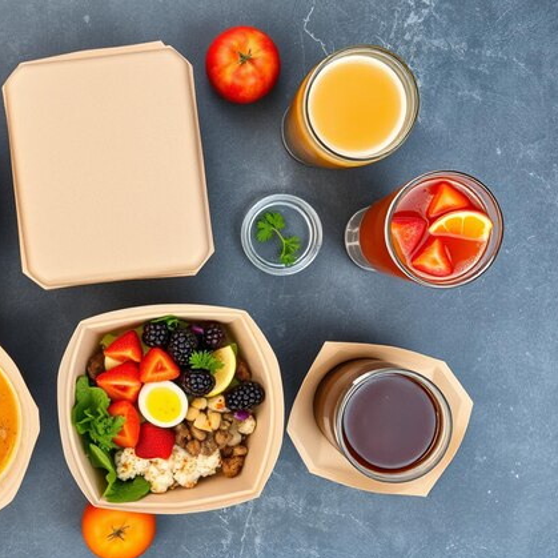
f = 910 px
Euclidean the glass of orange juice seen at (x=352, y=109)–the tall glass of iced tea seen at (x=429, y=231): 111 mm
line length the square kraft food container seen at (x=107, y=167) to the glass of dark drink seen at (x=384, y=418): 285 mm
the surface at (x=63, y=25)–the surface at (x=474, y=0) distance: 346 mm
the square kraft food container seen at (x=107, y=167) depth: 677 mm
sensor-to-tall glass of iced tea seen at (x=429, y=231) distance: 683 mm
the surface at (x=474, y=0) z-depth: 762 mm
distance from camera to the glass of orange juice seen at (x=352, y=109): 704 mm
distance camera to the glass of dark drink seen at (x=384, y=418): 693 mm
